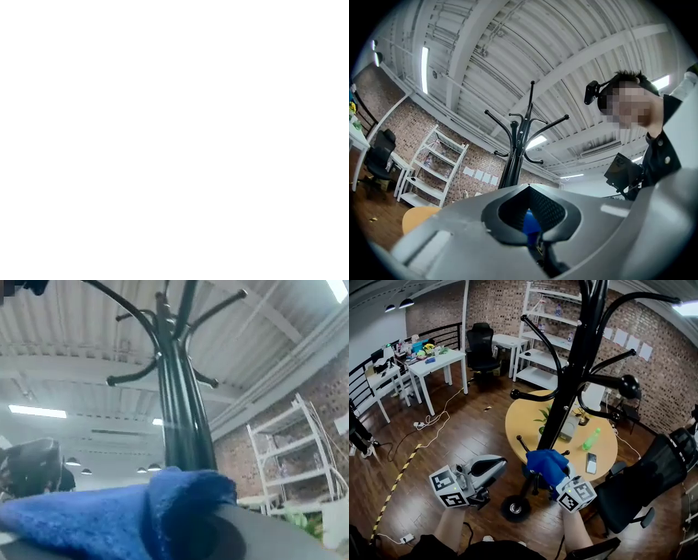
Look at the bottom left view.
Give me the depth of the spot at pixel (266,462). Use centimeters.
246.9 cm
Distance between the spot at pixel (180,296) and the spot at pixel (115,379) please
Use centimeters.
172.2 cm
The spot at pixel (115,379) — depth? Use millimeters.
255 mm
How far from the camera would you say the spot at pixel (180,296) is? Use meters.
1.299 m
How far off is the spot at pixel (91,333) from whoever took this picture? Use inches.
59.7 in
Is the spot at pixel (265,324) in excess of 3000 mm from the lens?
nope
